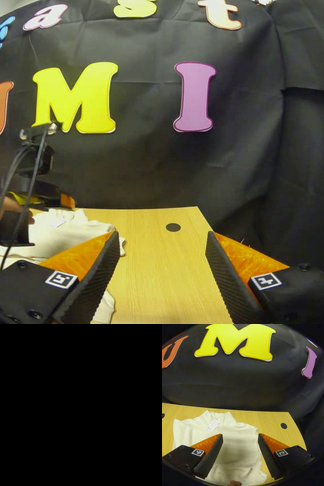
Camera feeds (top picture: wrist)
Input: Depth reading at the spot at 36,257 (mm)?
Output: 418 millimeters
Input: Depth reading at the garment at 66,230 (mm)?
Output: 600 millimeters
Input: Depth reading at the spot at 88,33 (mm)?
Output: 677 millimeters
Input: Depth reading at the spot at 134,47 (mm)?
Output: 742 millimeters
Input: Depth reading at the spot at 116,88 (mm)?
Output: 771 millimeters
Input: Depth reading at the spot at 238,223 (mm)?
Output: 1033 millimeters
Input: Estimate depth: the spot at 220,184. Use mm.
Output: 949 millimeters
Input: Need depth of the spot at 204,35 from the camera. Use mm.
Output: 747 millimeters
